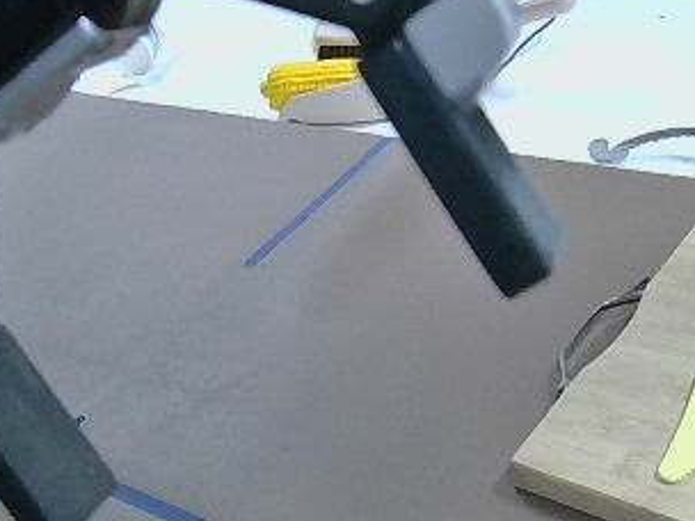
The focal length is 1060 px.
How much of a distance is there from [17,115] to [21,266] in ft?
2.055

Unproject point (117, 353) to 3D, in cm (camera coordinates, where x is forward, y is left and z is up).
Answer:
(66.9, 14.8, -5.9)

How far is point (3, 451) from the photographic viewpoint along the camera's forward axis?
0.212 m

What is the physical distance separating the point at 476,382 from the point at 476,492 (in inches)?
3.37

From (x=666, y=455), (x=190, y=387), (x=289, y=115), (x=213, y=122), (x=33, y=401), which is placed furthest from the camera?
(x=289, y=115)

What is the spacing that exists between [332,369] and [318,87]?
558mm

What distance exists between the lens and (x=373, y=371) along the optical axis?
615mm

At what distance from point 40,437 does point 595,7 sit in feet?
3.751

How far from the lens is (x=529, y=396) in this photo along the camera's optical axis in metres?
0.578

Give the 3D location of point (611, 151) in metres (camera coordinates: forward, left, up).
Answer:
(0.975, -0.232, 0.094)

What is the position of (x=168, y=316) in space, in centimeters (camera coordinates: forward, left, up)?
(69.6, 11.9, -3.7)

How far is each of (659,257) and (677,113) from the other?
394 mm

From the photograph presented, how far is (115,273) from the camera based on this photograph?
2.478 ft

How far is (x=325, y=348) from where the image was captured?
25.24 inches

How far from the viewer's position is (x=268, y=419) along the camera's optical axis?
59.3 cm

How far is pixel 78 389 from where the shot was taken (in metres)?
0.645

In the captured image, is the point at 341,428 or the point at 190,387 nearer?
the point at 341,428

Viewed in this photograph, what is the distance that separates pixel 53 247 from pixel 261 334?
0.226m

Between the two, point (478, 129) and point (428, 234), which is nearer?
point (478, 129)

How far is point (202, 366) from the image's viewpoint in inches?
25.35

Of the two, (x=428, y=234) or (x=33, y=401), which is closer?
(x=33, y=401)

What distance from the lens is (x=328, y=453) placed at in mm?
562

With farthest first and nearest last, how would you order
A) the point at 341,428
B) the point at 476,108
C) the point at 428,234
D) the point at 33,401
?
the point at 428,234, the point at 341,428, the point at 33,401, the point at 476,108
